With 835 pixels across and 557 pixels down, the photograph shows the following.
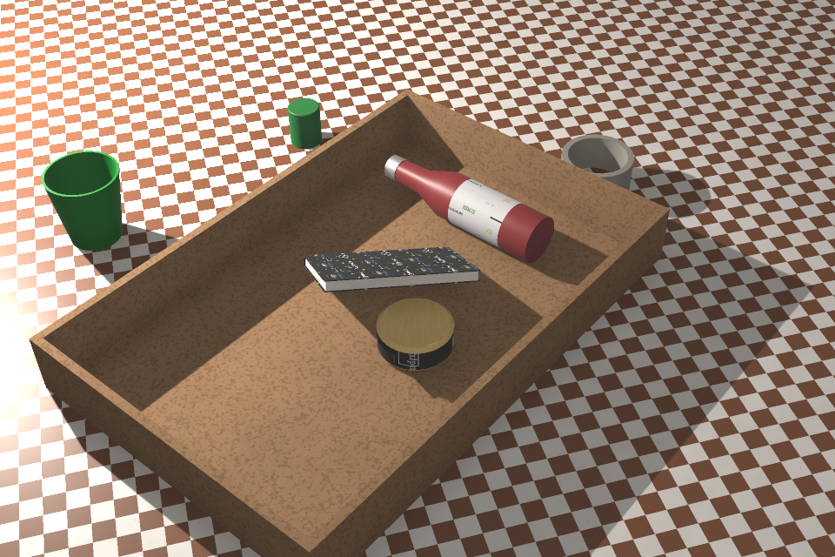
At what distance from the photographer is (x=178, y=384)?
1.181 m

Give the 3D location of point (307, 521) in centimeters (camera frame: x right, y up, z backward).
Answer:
(-10.5, -23.2, -105.0)

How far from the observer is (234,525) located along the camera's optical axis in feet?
3.369

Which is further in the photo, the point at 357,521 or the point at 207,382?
the point at 207,382

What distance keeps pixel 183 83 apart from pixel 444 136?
0.426 meters

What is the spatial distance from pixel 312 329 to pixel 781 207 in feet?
2.026

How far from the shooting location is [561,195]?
4.490ft

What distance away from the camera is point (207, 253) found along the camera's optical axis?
1.279m

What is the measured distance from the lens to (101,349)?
3.966 ft

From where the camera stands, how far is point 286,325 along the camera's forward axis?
1245 mm

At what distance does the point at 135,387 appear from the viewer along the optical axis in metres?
1.177

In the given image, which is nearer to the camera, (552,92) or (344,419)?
(344,419)

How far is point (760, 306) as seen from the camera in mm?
1265

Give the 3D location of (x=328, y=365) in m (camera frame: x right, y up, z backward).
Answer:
(-0.097, -0.095, -1.198)

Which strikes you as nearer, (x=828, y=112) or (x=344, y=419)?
(x=344, y=419)

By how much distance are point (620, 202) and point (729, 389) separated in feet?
0.870

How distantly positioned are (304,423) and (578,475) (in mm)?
284
